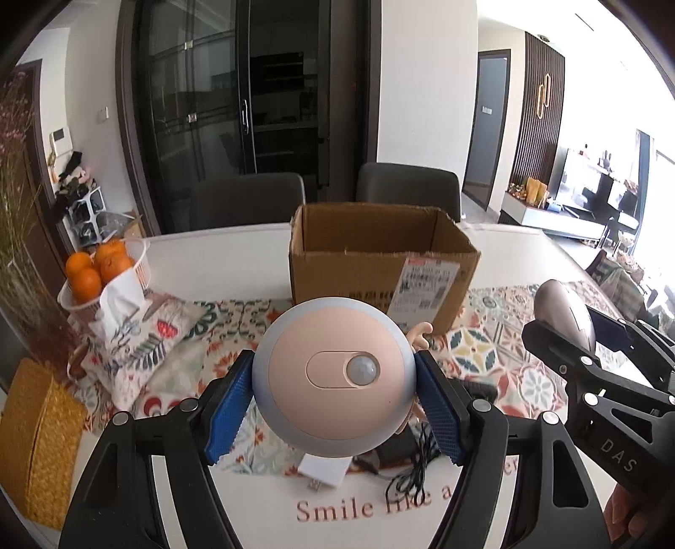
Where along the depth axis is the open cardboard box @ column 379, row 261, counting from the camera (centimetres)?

About 28.8 cm from the camera.

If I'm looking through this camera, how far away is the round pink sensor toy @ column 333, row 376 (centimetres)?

That's 9.2 cm.

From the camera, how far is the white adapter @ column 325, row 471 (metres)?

I'd estimate 0.226 m.

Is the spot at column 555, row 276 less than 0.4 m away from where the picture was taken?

nope

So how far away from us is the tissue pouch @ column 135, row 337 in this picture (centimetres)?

Maybe 29.3 cm.

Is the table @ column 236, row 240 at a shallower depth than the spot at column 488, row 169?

yep

